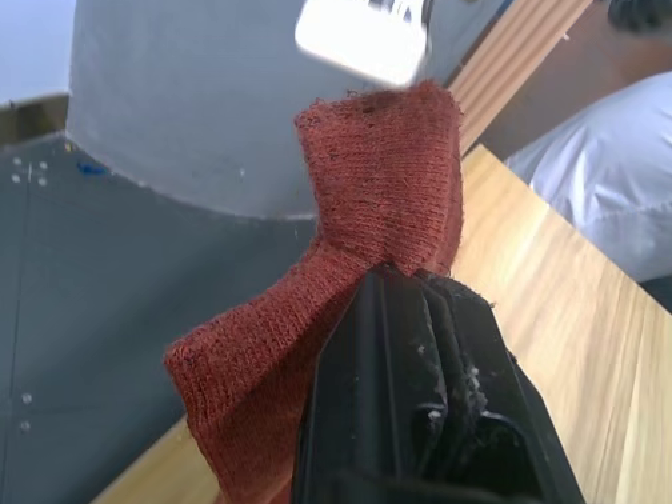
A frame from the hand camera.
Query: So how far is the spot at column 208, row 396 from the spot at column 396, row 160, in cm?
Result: 5.8
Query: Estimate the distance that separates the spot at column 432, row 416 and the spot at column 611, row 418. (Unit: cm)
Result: 36.4
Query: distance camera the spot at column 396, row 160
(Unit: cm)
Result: 10.8
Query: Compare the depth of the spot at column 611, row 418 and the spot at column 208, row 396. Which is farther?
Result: spot at column 611, row 418
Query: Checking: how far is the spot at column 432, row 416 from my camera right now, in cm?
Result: 6.1
